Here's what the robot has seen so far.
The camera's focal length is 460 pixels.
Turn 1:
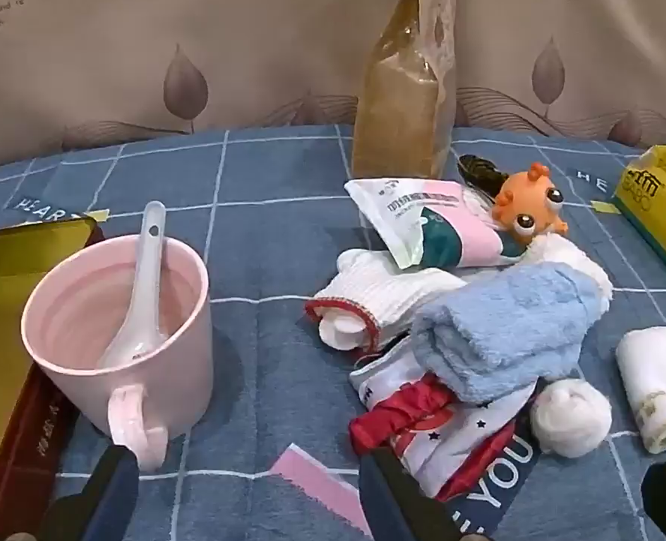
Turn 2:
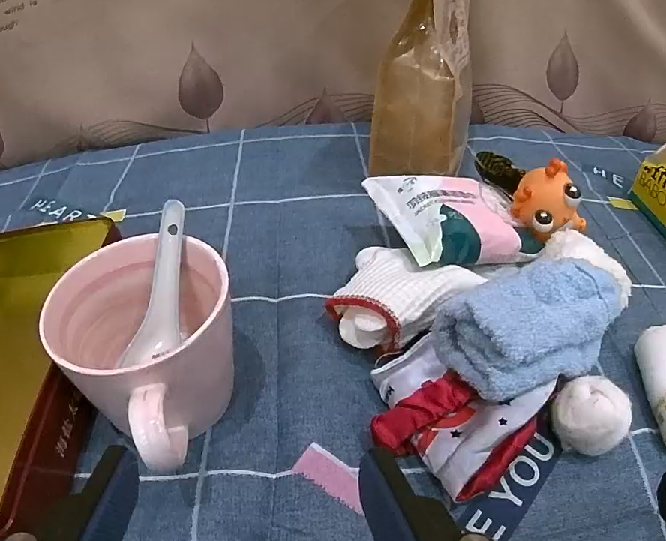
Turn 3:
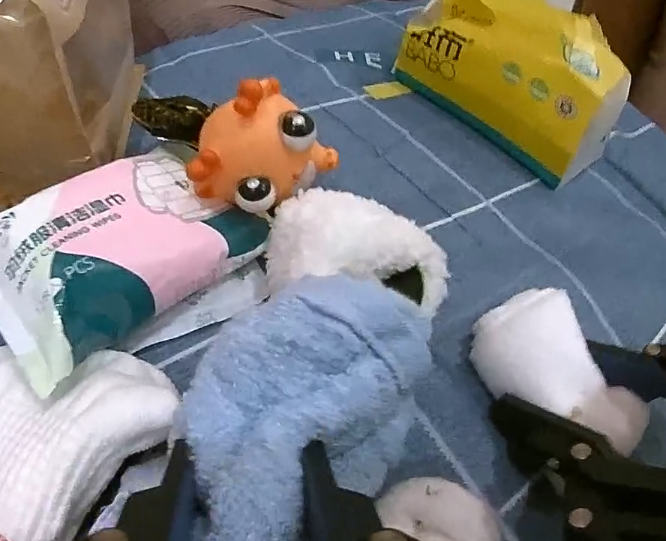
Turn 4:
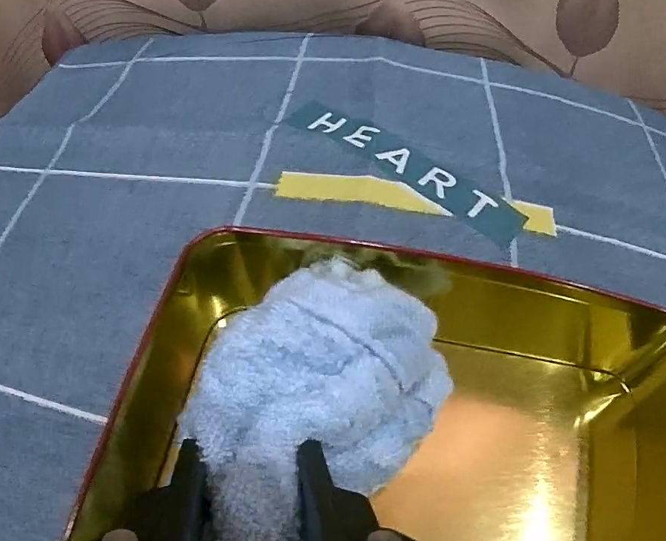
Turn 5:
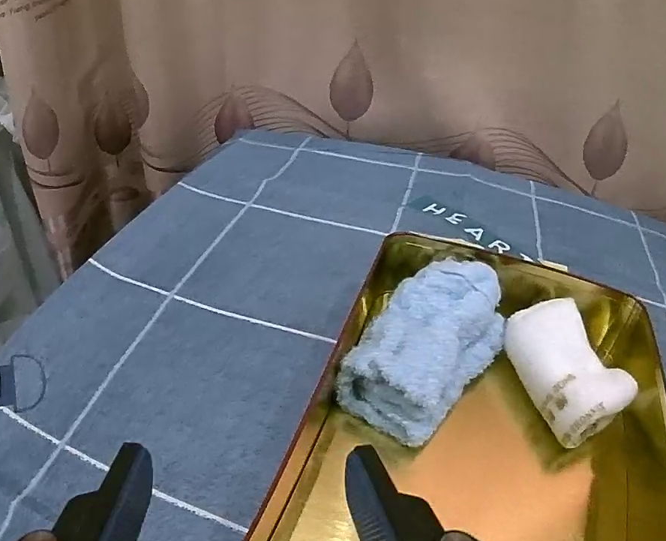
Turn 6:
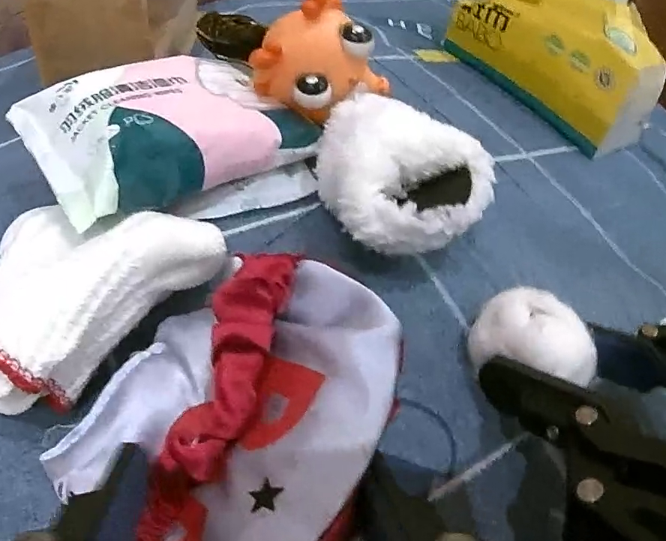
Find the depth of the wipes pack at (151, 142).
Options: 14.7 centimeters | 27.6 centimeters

14.7 centimeters

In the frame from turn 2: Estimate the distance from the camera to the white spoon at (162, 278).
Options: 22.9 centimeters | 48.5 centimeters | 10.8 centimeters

22.9 centimeters

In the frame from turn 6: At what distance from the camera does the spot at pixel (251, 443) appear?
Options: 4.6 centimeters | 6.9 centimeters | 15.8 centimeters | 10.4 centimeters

10.4 centimeters

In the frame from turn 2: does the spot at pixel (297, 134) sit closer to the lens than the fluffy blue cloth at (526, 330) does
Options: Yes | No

No

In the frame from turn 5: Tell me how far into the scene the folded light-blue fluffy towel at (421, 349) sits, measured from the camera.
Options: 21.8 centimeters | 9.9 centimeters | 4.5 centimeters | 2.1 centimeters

21.8 centimeters

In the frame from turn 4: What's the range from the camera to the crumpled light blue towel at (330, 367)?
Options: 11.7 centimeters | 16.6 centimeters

11.7 centimeters

